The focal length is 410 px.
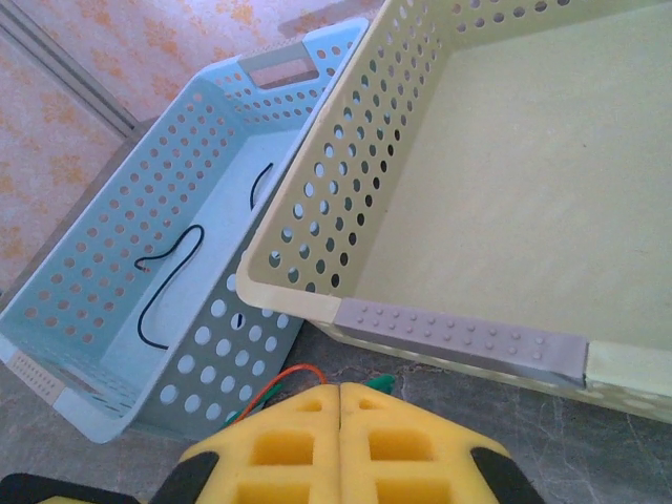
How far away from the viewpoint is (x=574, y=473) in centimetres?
15.6

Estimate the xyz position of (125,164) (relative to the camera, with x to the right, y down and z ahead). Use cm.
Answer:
(-18.6, -7.3, 35.2)

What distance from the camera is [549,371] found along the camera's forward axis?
10.5 centimetres

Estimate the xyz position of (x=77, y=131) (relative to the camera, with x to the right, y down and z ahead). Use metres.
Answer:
(-0.420, -0.187, 0.649)

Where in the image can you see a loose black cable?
(181, 259)

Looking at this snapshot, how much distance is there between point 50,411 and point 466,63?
0.452m

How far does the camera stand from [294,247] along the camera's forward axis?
0.214m

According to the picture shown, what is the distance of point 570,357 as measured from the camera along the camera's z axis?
0.104 meters

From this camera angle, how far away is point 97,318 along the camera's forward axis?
0.340 meters

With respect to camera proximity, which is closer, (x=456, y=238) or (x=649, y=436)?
(x=649, y=436)

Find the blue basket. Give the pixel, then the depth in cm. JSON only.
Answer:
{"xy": [95, 315], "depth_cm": 33.9}

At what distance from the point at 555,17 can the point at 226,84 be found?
0.929ft

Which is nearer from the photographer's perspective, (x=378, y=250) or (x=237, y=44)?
(x=378, y=250)

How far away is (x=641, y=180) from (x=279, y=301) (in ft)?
0.617

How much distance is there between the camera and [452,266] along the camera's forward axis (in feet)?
0.756

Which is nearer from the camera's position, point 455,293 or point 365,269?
point 455,293

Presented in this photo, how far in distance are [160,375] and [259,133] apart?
311 mm

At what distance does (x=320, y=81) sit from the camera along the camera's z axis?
1.115 feet

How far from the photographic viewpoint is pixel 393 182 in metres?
0.285
